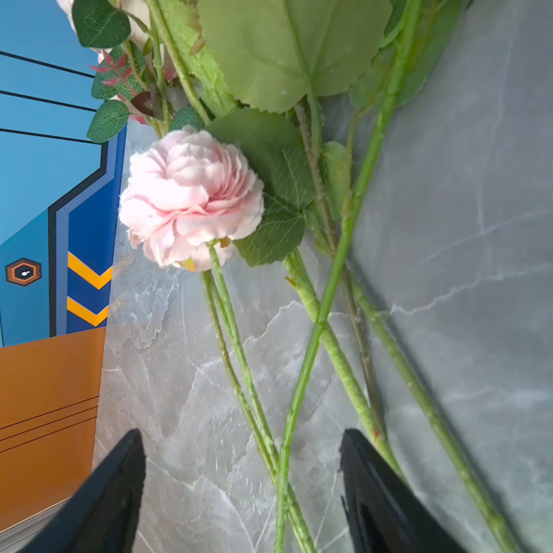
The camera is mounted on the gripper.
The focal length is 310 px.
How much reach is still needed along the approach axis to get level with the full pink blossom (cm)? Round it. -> 7
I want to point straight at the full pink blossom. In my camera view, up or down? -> up
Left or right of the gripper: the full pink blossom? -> left
